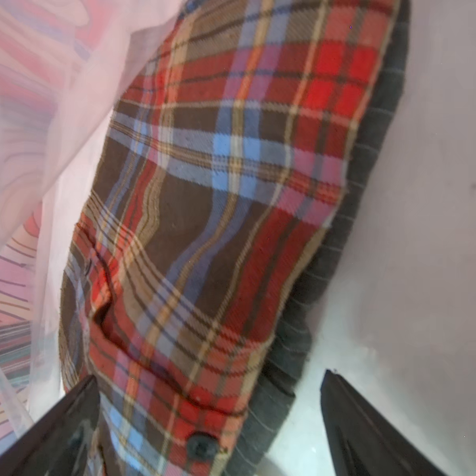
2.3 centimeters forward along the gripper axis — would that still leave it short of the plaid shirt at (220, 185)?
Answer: Yes.
